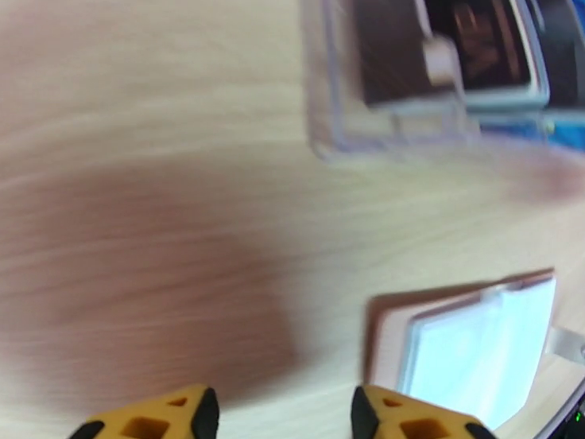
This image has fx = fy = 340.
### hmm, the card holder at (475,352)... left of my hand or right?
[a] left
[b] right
[b] right

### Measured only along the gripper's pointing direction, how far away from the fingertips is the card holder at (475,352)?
1.3 in.

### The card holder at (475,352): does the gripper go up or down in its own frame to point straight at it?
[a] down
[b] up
[a] down

